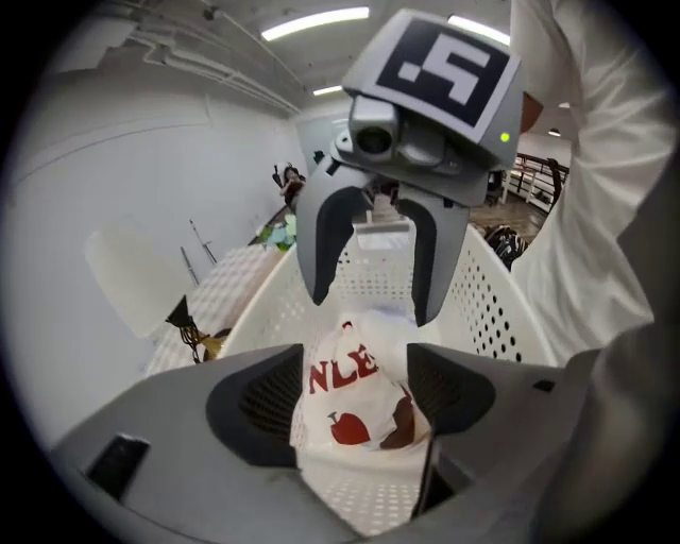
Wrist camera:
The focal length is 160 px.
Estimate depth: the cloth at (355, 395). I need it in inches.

7.1 in from the camera.

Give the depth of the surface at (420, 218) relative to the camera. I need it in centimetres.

It's 10.9 cm away.

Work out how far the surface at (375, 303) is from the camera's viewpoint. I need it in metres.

About 0.309 m from the camera.

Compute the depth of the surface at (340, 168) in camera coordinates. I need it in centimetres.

Depth: 10.9 cm.

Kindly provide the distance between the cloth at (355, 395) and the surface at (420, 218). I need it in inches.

~8.7 in

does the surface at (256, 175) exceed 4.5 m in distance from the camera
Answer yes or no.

no

